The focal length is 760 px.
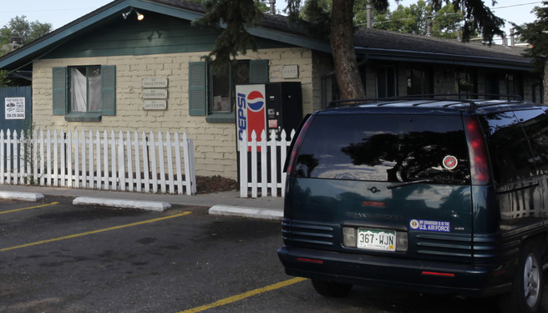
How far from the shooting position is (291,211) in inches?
243

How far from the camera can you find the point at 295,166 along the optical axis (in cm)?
620

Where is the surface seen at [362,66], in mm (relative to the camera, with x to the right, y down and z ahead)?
(1914, -1992, 16881)

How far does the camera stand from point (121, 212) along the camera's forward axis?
1189 cm

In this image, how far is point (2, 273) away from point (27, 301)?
118 cm

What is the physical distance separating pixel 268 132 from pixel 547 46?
490cm

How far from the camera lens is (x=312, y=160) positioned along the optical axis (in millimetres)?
6115

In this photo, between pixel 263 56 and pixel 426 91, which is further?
pixel 426 91

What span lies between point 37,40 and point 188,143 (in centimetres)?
641

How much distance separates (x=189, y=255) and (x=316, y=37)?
7.43 meters

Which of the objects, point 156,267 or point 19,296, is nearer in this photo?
point 19,296

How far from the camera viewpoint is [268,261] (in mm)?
8196

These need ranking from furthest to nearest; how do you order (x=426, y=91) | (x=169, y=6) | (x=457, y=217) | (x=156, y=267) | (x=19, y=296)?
(x=426, y=91) > (x=169, y=6) > (x=156, y=267) > (x=19, y=296) > (x=457, y=217)

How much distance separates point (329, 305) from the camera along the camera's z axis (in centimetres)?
654

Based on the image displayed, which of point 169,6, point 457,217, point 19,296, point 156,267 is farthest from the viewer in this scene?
point 169,6

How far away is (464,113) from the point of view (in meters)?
5.77

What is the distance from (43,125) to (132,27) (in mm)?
3377

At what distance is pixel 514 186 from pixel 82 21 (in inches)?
505

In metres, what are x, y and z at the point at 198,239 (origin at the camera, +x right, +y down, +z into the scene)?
(-0.95, 1.04, 9.48)

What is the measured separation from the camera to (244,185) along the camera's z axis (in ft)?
42.8

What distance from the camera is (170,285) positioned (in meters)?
7.10

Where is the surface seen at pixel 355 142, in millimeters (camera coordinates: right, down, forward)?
(623, -115, 5998)

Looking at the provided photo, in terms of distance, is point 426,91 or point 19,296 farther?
point 426,91
